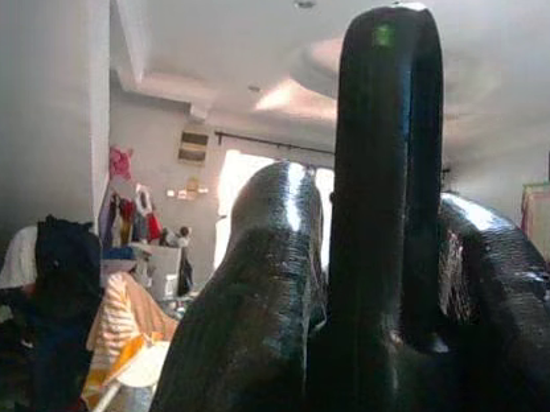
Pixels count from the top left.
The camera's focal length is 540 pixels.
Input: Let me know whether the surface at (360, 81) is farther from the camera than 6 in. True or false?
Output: False
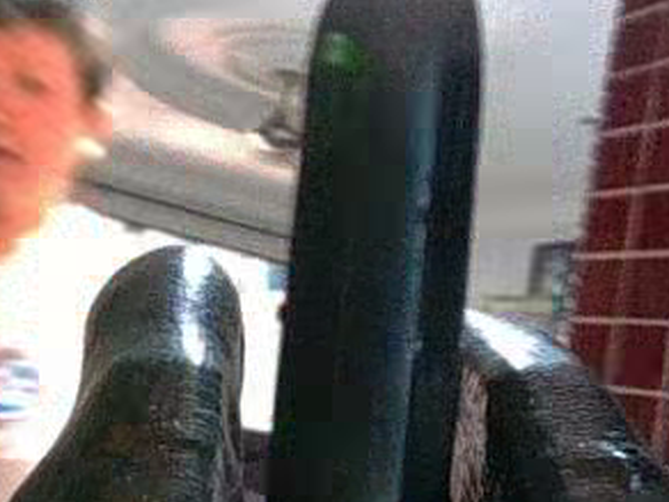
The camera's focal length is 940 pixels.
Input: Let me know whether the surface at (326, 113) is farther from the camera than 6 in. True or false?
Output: False
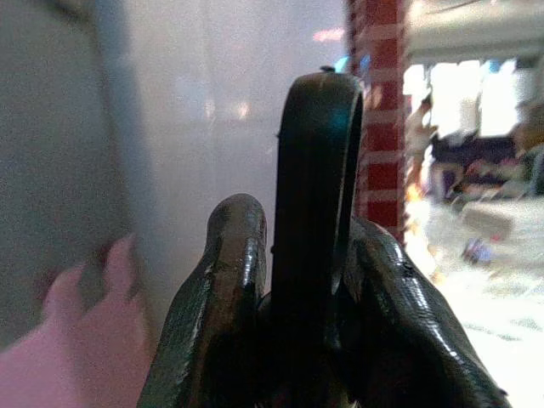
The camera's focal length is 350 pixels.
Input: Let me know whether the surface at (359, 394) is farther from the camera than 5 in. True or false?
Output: False
